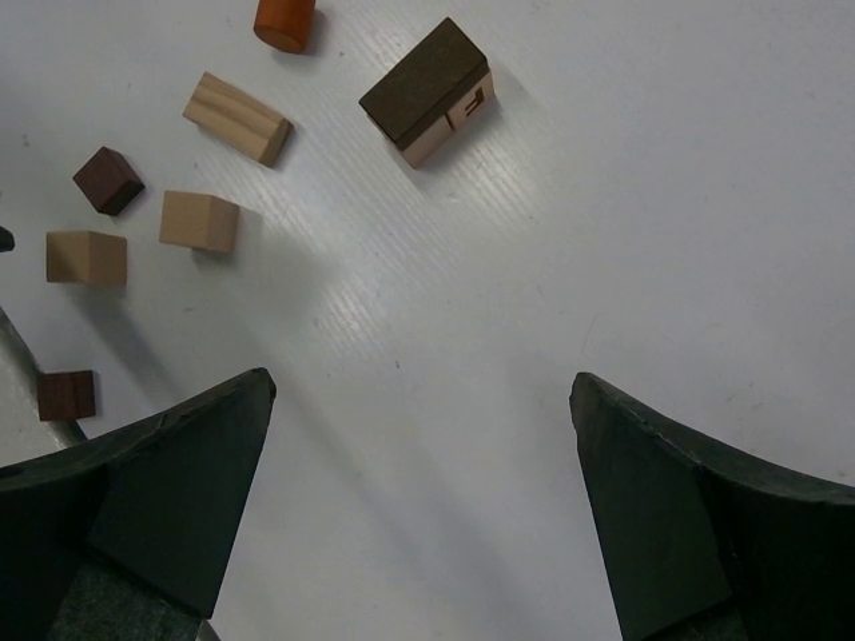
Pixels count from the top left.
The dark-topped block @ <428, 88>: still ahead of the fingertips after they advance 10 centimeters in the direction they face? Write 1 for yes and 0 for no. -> 1
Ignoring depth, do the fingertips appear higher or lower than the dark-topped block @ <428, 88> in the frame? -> lower
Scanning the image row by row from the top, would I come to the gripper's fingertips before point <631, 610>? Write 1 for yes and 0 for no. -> 1
